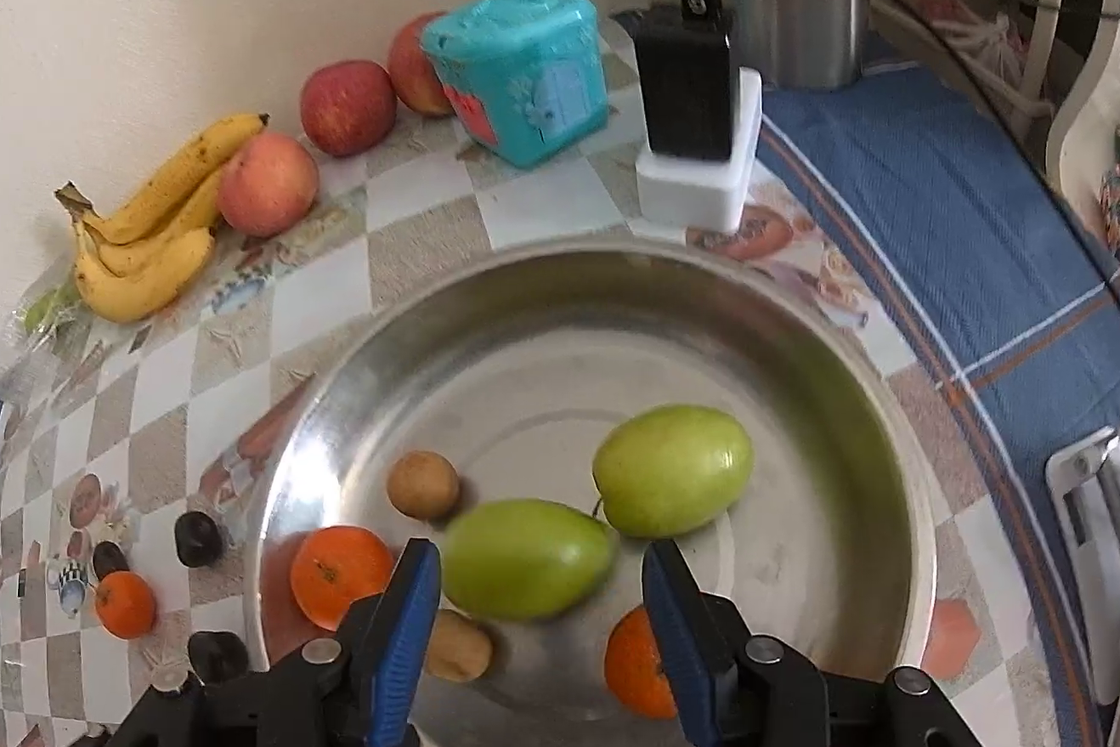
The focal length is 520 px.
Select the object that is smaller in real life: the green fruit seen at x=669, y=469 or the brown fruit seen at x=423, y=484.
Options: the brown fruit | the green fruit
the brown fruit

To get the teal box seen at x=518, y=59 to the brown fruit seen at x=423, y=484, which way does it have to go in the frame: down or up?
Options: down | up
down

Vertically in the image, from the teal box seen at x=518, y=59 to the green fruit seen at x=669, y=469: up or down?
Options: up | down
down

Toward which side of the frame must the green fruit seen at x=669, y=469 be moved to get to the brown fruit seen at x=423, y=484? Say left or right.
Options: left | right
left

